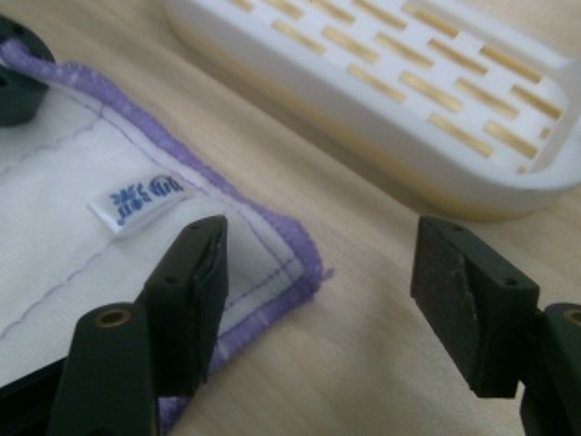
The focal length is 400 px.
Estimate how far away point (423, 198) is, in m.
0.13
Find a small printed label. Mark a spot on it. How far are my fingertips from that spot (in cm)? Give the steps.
Where the fingertips would meet: at (315, 241), depth ≈ 11.2 cm
Small printed label: at (126, 208), depth ≈ 11.4 cm
Ahead = object depth − fingertip depth = 11.4 − 11.2 = 0.2 cm
Right of the fingertips ≈ -5.4 cm
Down from the fingertips ≈ -0.9 cm
Total distance = √(ahead² + right² + down²) = √(0.2² + (-5.4)² + (-0.9)²) = 5.5 cm
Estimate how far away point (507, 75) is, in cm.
13.1
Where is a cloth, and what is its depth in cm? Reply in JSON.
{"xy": [17, 260], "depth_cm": 11.6}
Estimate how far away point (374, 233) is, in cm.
12.4
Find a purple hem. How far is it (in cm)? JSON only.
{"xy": [71, 75], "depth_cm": 12.4}
